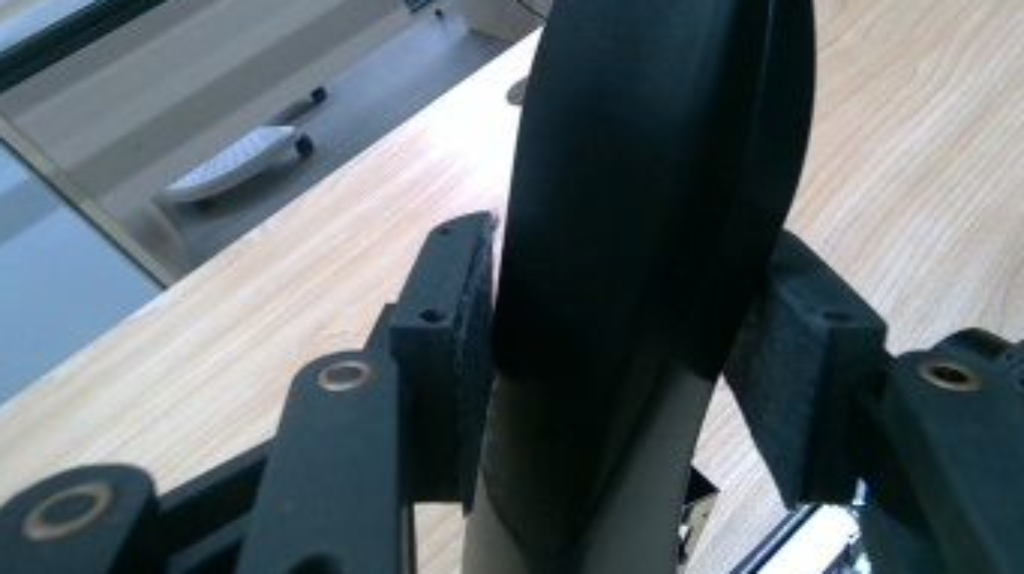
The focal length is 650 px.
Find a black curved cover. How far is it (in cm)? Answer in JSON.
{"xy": [668, 103], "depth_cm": 7.3}
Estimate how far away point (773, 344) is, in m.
0.083
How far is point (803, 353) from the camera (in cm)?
7.6
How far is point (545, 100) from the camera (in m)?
0.085
